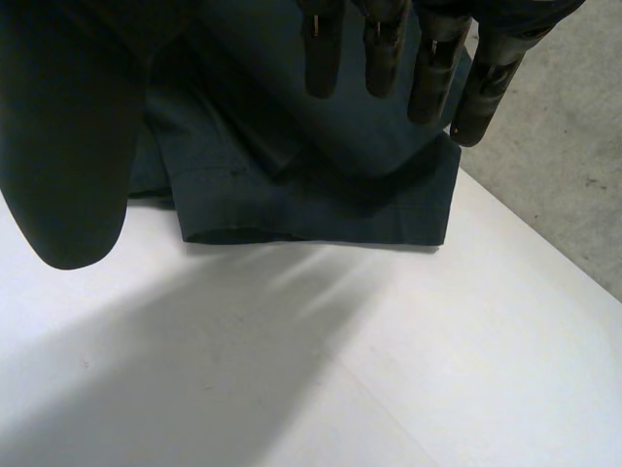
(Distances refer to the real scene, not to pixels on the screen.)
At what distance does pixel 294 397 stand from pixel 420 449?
0.073 metres

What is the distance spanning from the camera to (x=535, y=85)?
576mm

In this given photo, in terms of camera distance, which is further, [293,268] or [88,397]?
[293,268]

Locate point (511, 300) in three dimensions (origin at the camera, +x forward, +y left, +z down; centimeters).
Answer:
(37.9, -20.3, 6.9)

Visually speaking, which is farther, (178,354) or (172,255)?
(172,255)

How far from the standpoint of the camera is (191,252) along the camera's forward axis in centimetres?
21.0

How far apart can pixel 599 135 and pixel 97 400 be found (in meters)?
0.680

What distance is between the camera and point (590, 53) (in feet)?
1.745

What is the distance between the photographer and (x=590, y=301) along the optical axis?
51.7 cm

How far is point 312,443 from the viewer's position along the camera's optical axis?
0.165 metres

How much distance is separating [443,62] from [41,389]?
0.174 metres

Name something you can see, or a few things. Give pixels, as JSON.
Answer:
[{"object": "shorts", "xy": [292, 186]}]

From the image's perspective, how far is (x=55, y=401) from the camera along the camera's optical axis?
12.9 centimetres

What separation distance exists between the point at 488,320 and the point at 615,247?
0.412 metres

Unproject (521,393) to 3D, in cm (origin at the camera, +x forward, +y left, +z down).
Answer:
(27.2, -15.3, 11.7)

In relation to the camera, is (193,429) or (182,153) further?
(182,153)

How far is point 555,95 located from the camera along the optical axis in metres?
0.566

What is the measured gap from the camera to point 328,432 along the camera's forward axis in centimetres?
17.2
